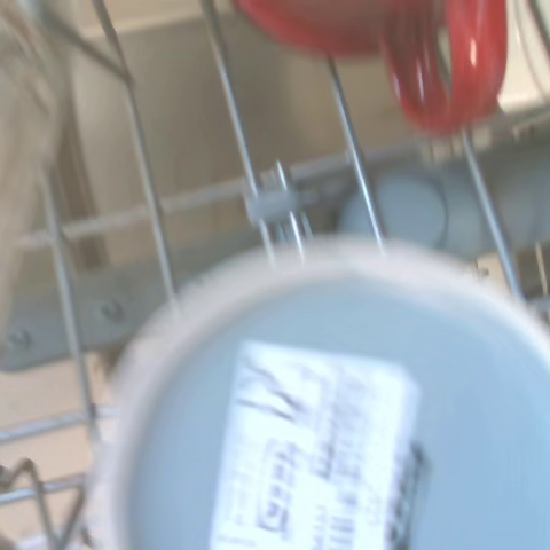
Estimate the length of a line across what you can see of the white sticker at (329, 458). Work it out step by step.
Physical size ≈ 3.0 cm
Edge pixels: (224, 444), (413, 470)
Size in the image = √((413 - 224)² + (470 - 444)²) = 191 px
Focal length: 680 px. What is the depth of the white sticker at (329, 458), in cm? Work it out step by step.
Depth = focal length · physical size / size in the image = 680 · 3.0 / 191 = 10.7 cm
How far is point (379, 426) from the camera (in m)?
0.110
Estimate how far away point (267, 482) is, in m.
0.110
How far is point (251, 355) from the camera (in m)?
0.111
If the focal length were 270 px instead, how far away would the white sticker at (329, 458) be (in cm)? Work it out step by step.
Depth = focal length · physical size / size in the image = 270 · 3.0 / 191 = 4.2 cm
